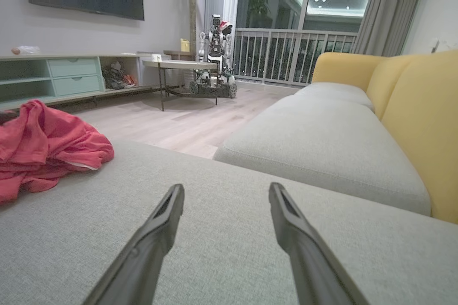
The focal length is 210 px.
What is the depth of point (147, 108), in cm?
228.8
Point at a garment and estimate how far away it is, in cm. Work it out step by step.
Location: (18, 156)
Edges: (11, 120), (40, 191)
Size in the image = sqrt((40 - 11)**2 + (191 - 120)**2) = 77 px
Physical size ~ 10.7 cm
Distance = focal length * physical size / size in the image = 210 * 10.7 / 77 = 29.2 cm
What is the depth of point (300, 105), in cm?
103.4
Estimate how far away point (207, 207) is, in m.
0.29
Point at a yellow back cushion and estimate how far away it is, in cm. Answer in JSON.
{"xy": [440, 114], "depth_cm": 58.4}
